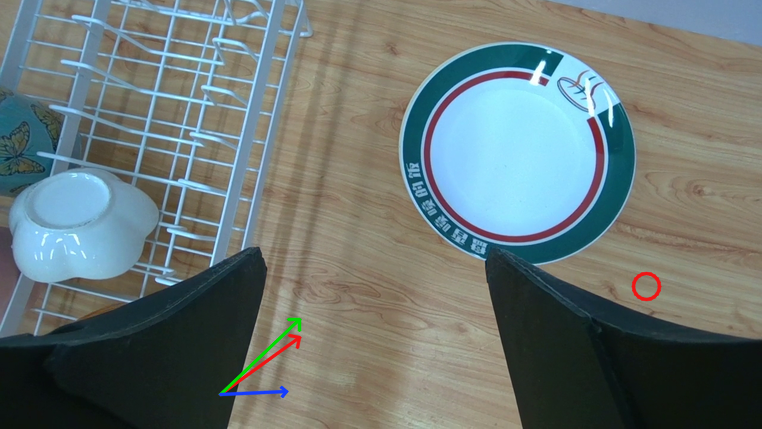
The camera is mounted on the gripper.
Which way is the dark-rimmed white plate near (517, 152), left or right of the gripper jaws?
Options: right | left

right

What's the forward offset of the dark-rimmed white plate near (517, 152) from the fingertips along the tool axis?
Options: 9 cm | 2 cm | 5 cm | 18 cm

18 cm

